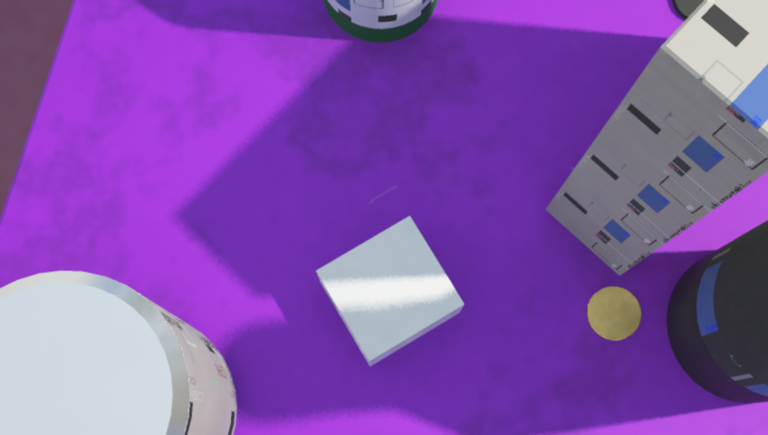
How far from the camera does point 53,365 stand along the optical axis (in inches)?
11.68

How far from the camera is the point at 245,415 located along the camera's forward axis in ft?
1.320

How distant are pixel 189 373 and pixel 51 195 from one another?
15.0 centimetres

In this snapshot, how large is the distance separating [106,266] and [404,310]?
121mm

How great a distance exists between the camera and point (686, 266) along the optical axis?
41.5 centimetres

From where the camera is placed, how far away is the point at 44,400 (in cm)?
29.5

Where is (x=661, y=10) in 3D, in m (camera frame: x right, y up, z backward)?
(0.115, 0.086, -0.437)

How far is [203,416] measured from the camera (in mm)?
323

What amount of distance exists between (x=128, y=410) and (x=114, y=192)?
14.6 centimetres

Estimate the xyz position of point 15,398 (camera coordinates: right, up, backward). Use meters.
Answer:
(-0.103, -0.050, -0.295)

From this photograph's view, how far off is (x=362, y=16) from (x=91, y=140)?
0.120 m

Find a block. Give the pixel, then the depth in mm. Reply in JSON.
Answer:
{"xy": [389, 290], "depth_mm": 386}

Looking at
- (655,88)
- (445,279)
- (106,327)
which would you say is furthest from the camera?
(445,279)

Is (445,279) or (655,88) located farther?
(445,279)

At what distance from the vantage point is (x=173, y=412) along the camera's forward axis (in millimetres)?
295

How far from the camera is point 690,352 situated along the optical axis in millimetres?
388

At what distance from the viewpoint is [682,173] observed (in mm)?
294

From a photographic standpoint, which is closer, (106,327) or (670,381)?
(106,327)
